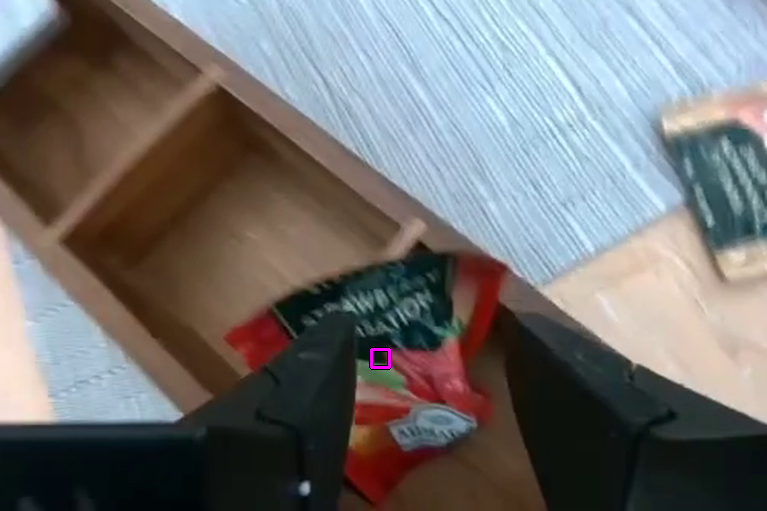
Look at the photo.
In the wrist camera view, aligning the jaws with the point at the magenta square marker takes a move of 1.1 cm to the left and 1.1 cm down.
